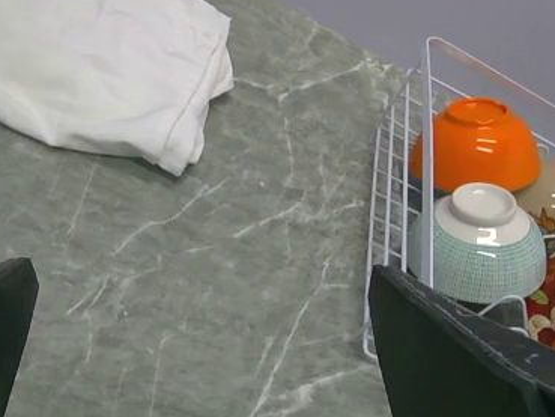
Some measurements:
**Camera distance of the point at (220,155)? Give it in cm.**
~51.2 cm

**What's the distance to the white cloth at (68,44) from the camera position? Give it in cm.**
~44.6 cm

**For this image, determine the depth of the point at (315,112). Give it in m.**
~0.607 m

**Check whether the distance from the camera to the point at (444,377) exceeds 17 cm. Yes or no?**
No

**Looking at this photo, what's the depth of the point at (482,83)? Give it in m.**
~0.736 m

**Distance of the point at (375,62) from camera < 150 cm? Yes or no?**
Yes

